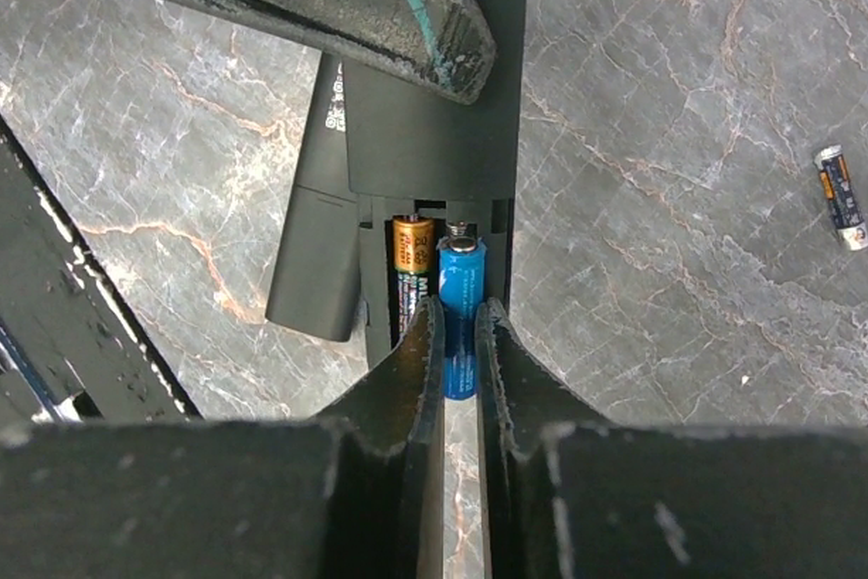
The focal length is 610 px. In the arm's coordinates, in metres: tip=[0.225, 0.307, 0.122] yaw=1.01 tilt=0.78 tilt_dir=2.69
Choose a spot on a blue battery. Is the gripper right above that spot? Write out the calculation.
Blue battery: pixel (462, 271)
Going straight down, the gripper lands at: (493, 250)
Gap right in the picture ≈ 0.001 m
Gap up in the picture ≈ 0.012 m, ignoring height (the point only appears below the landing spot because of the viewpoint)
Picture right, in the arm's axes = (cos(yaw), sin(yaw)) = (cos(1.01), sin(1.01)) = (0.532, 0.847)
Picture up, in the arm's axes = (-sin(yaw), cos(yaw)) = (-0.847, 0.532)
Move = gap right × picture right + gap up × picture up = 0.001 × (0.532, 0.847) + 0.012 × (-0.847, 0.532) = (-0.010, 0.007) m
Goal = tip + move = (0.225, 0.307) + (-0.010, 0.007) = (0.215, 0.314) m
Distance to move = √((-0.010)² + 0.007²) = 0.012 m
Lined up (within 0.02 m)? 0.012 < 0.02, so yes
